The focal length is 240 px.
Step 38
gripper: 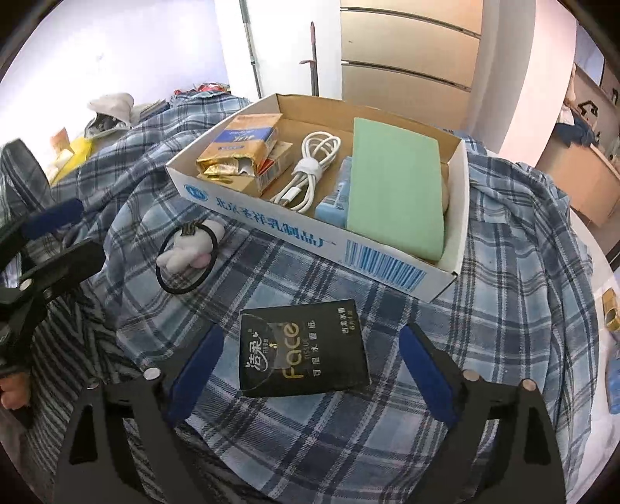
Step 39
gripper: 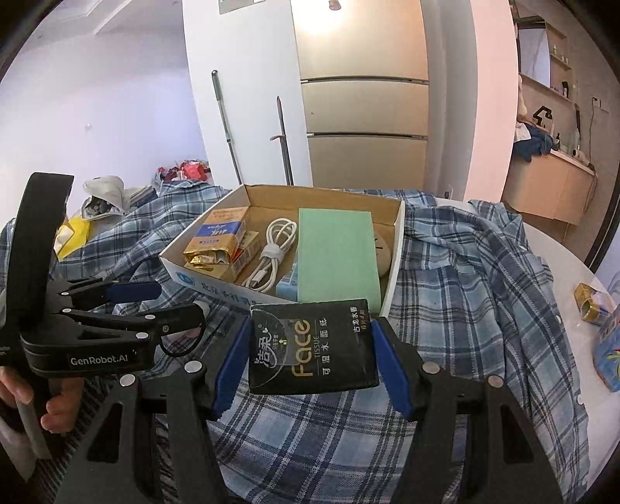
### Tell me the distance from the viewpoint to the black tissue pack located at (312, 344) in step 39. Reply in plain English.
Looking through the camera, the black tissue pack located at (312, 344) in step 39 is about 10.8 centimetres away.

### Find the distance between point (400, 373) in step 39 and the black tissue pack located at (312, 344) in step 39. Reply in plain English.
The segment joining point (400, 373) in step 39 and the black tissue pack located at (312, 344) in step 39 has a length of 4.6 centimetres.

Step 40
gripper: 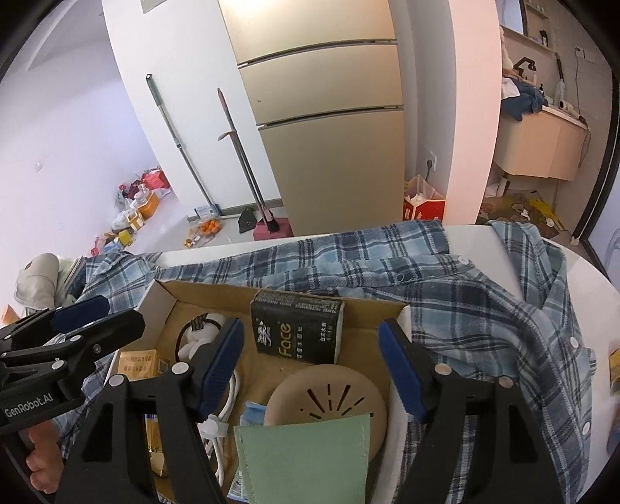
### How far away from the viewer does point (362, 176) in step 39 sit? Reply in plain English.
The distance between the camera and point (362, 176) in step 39 comes out to 99.5 centimetres.

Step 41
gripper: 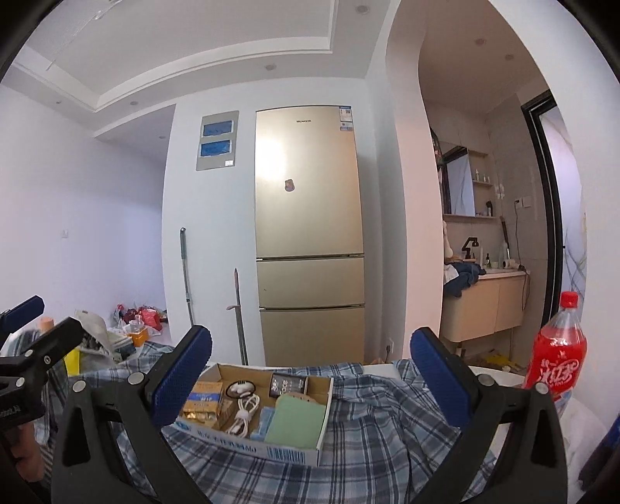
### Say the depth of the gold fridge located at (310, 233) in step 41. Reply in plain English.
From where the picture was taken, the gold fridge located at (310, 233) in step 41 is about 112.5 centimetres away.

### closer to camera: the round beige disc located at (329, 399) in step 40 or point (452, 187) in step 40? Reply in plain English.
Of the round beige disc located at (329, 399) in step 40 and point (452, 187) in step 40, nearest the camera position is the round beige disc located at (329, 399) in step 40.

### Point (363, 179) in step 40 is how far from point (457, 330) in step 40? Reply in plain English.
Taking depth into account, point (457, 330) in step 40 and point (363, 179) in step 40 are 82.0 centimetres apart.

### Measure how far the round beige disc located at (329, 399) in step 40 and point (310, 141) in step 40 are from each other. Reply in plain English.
Point (310, 141) in step 40 lies at a distance from the round beige disc located at (329, 399) in step 40 of about 81.8 centimetres.

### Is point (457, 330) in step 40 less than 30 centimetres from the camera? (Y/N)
Y.

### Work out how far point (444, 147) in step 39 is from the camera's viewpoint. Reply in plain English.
Measured from the camera, point (444, 147) in step 39 is 119.1 centimetres away.

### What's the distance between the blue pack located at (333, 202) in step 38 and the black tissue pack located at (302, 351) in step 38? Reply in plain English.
distance from the blue pack located at (333, 202) in step 38 to the black tissue pack located at (302, 351) in step 38 is roughly 9.8 centimetres

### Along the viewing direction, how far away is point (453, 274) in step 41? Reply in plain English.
Relative to the camera, point (453, 274) in step 41 sits at a depth of 119.0 centimetres.

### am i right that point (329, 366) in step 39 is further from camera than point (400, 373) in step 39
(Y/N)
Y.

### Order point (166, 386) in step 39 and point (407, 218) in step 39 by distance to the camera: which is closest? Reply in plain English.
Comparing point (166, 386) in step 39 with point (407, 218) in step 39, the nearer to the camera is point (166, 386) in step 39.

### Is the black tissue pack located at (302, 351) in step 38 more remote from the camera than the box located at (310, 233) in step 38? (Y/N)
N.

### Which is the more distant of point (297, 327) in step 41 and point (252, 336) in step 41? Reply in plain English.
Out of point (297, 327) in step 41 and point (252, 336) in step 41, the one further from the camera is point (252, 336) in step 41.

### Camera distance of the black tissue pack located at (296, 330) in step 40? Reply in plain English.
The black tissue pack located at (296, 330) in step 40 has a depth from the camera of 15.7 centimetres.

